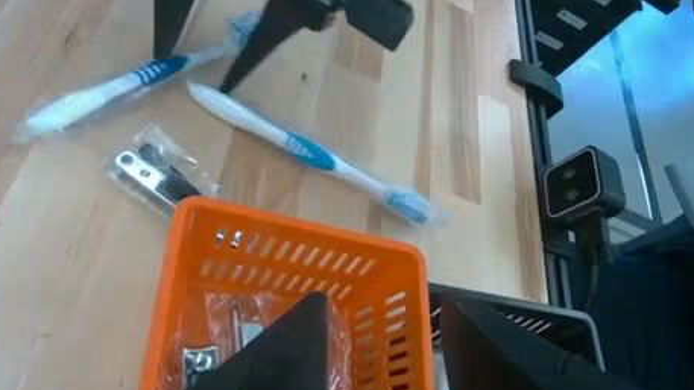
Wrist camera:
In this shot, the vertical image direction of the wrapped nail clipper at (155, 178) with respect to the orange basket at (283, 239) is up.
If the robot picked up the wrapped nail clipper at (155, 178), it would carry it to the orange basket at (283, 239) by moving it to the right in the frame.
